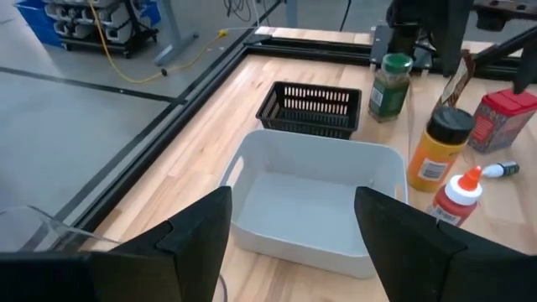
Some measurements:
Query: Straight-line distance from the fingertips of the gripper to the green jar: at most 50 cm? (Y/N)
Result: Y
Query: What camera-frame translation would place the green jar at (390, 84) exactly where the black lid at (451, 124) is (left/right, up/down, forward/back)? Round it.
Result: 1 cm right, 8 cm down, 13 cm back
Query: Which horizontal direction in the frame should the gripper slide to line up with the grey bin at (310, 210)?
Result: right
